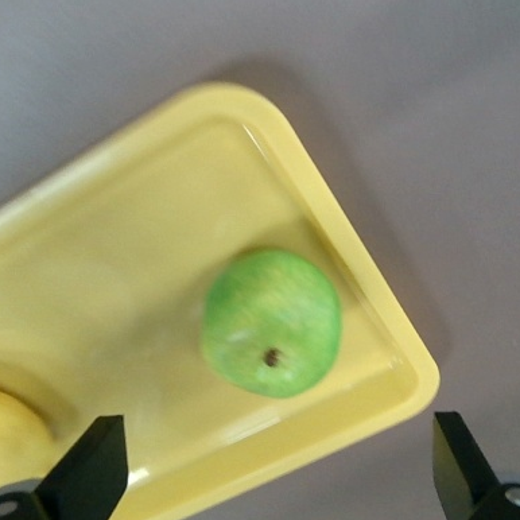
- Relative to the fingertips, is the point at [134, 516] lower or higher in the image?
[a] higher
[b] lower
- [b]
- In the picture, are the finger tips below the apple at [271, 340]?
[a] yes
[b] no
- [a]
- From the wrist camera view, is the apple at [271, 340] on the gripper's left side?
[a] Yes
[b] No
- [a]
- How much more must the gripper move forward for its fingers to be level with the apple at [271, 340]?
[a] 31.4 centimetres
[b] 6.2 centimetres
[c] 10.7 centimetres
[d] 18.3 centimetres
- [c]
